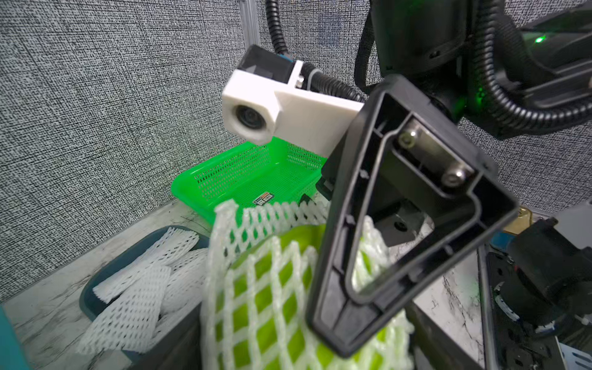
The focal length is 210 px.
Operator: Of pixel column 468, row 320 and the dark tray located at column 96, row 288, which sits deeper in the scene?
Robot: pixel column 468, row 320
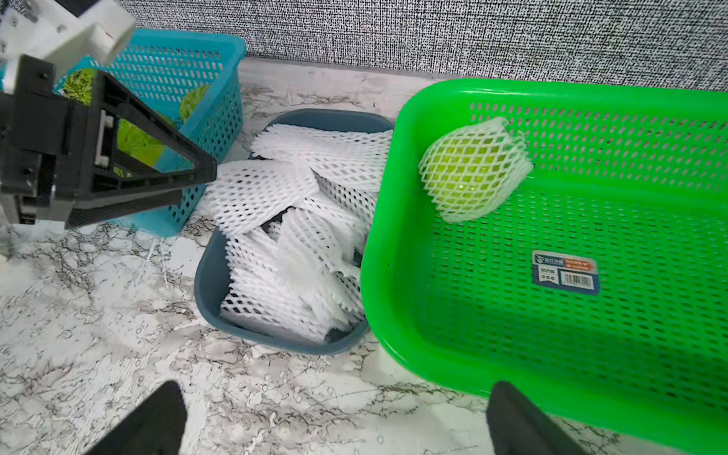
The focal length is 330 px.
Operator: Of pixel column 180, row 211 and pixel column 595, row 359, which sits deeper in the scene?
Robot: pixel column 180, row 211
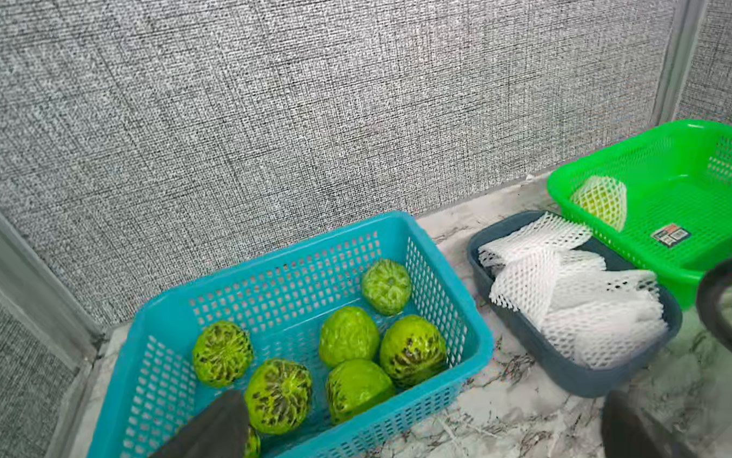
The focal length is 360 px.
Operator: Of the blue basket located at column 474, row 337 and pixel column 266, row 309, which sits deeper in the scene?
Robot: pixel column 266, row 309
